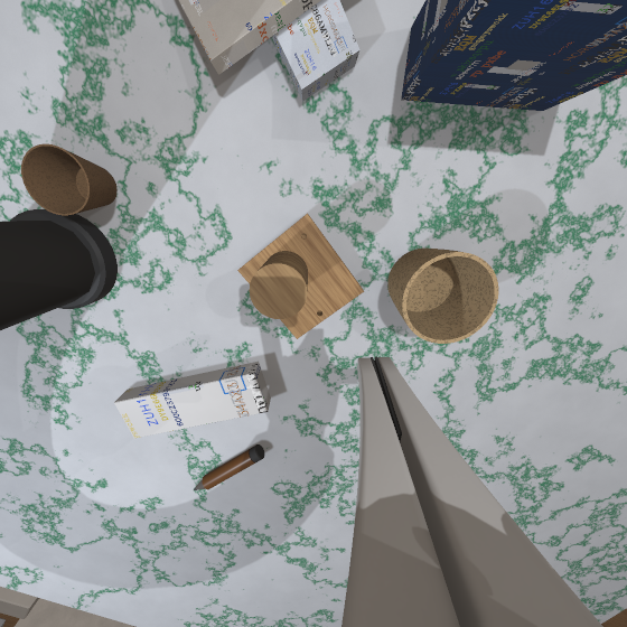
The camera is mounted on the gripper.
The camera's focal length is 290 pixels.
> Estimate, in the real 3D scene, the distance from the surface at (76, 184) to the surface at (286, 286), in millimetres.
214 millimetres
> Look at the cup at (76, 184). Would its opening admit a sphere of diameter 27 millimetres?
yes
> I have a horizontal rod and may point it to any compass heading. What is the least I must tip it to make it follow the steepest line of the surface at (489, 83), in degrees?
90°
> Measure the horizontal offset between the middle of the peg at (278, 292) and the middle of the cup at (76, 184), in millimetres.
181 millimetres
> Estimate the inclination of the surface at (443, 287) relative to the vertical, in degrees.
90°
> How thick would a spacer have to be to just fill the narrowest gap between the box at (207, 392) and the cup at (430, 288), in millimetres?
153 millimetres
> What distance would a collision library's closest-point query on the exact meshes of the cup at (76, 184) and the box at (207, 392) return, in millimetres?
178 millimetres
